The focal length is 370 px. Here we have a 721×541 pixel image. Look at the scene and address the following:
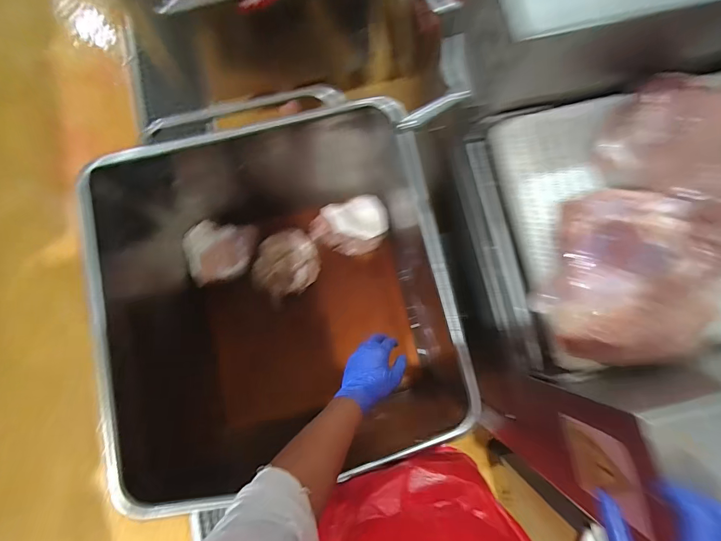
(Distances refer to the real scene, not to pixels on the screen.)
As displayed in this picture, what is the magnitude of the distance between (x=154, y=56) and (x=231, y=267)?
613 millimetres

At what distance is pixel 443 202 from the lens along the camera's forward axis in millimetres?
908

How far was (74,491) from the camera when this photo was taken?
4.264 ft

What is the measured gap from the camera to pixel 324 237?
1129 millimetres

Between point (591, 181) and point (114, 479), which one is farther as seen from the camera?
point (114, 479)

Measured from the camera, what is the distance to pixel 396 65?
136.0 centimetres

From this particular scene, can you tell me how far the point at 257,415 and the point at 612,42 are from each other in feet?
3.609

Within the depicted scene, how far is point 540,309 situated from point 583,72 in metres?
0.343

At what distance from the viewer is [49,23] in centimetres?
144.0

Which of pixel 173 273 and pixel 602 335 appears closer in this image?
pixel 602 335

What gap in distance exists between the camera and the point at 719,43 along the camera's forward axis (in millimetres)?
601

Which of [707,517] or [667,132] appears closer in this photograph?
[707,517]

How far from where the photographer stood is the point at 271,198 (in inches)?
51.07

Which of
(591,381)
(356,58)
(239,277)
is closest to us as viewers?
(591,381)

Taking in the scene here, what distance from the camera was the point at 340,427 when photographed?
495 millimetres

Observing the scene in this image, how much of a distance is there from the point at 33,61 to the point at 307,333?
148.6cm

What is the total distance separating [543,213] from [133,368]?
0.773 metres

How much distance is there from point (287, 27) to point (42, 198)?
3.719 feet

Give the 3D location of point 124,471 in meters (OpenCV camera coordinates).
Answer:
(-0.412, 0.350, 0.641)

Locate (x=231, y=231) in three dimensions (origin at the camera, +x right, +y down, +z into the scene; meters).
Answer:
(-0.388, -0.117, 1.102)

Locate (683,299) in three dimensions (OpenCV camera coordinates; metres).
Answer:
(0.399, 0.037, 0.455)

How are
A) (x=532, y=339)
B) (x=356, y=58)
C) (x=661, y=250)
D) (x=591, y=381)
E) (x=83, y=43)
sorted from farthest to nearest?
(x=83, y=43) → (x=356, y=58) → (x=532, y=339) → (x=591, y=381) → (x=661, y=250)

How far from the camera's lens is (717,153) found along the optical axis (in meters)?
0.483
